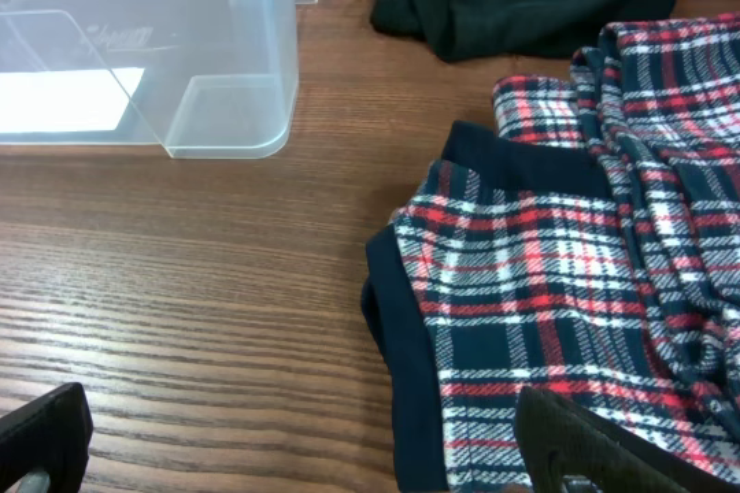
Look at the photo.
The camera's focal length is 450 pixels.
Would you need to slide right to line up with the container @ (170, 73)?
no
How far does the arm still need to advance before the fingertips are even with the dark garment @ (469, 28)?
246 mm or so.
Lining up with the dark garment @ (469, 28) — what's the left/right and up/down move for the gripper?
I'd say 98 mm right and 80 mm up.
